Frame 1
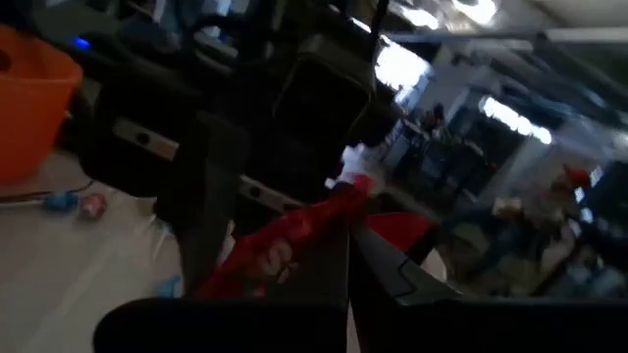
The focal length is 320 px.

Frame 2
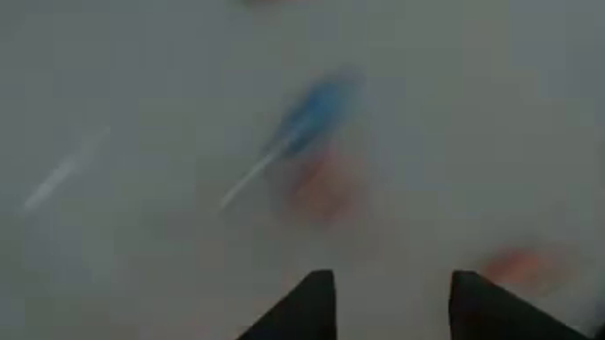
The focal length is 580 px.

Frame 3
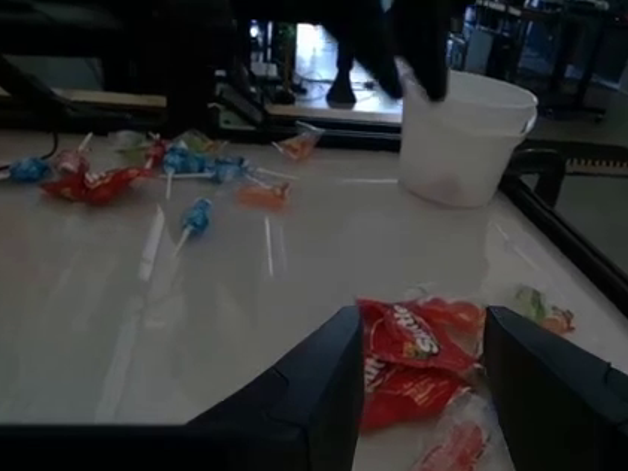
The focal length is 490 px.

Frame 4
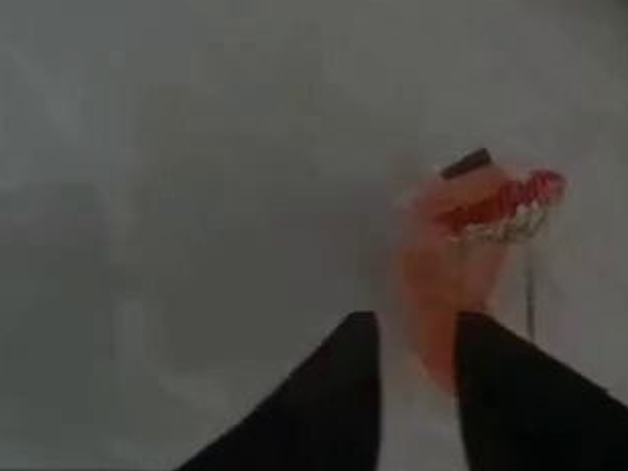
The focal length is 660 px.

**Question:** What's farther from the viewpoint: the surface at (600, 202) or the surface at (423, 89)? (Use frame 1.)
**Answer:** The surface at (423, 89), I'd say.

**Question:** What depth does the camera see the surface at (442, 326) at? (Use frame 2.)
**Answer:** Depth: 0.28 m.

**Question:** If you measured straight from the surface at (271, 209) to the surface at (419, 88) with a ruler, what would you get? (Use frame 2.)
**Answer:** About 0.09 m, straight-line.

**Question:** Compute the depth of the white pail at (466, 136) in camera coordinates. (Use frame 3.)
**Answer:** Roughly 0.44 m.

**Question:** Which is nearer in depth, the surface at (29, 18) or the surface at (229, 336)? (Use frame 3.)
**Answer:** The surface at (229, 336), it seems.

